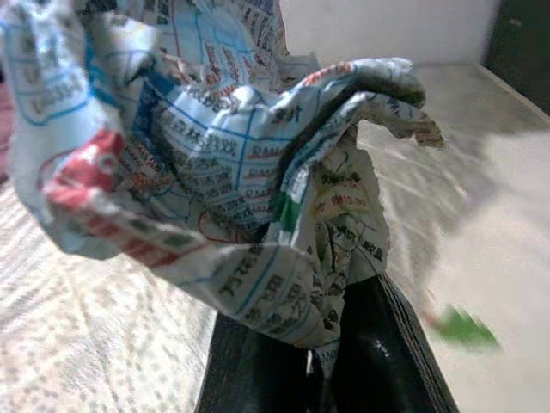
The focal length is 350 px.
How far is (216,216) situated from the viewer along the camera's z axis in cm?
6.3

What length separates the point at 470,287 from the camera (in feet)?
1.04

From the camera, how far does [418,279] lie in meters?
0.47

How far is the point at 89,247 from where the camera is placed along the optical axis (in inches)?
2.33

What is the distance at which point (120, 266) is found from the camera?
54.3 cm

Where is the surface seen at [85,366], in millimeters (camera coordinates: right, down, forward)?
(-222, 192, 414)

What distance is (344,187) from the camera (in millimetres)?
66

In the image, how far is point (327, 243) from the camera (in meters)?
0.07

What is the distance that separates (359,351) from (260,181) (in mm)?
34

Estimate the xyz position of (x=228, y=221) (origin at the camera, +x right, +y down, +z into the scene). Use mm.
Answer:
(-8, 3, 64)

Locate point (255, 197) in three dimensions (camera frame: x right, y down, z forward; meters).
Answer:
(-0.003, -0.001, 0.062)

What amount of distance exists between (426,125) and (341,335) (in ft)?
0.14

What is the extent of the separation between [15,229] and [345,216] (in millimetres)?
757

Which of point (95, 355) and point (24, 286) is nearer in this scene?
point (95, 355)

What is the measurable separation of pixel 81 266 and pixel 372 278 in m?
0.59

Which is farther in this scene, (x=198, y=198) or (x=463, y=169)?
(x=463, y=169)

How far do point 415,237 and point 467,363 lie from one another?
293 millimetres

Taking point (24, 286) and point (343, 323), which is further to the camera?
point (24, 286)

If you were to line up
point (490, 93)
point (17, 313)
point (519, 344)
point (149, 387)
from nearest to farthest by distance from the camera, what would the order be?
point (519, 344) → point (149, 387) → point (17, 313) → point (490, 93)

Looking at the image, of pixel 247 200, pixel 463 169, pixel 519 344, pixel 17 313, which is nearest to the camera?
pixel 247 200

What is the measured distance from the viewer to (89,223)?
0.05 m

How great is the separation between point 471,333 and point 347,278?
27.0cm

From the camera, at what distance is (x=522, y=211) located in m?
0.37
